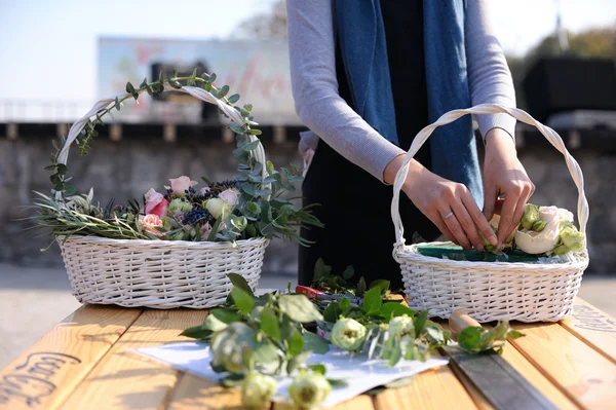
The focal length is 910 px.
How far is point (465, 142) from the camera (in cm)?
168.9
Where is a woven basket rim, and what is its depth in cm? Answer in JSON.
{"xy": [164, 243], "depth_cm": 136.8}
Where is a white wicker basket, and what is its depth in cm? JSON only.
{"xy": [158, 257], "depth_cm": 138.5}
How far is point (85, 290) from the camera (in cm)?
144.0
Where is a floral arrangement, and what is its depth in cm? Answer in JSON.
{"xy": [183, 195], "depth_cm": 147.5}
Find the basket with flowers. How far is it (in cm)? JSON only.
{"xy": [172, 218], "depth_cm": 143.6}
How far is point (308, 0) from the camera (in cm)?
159.9
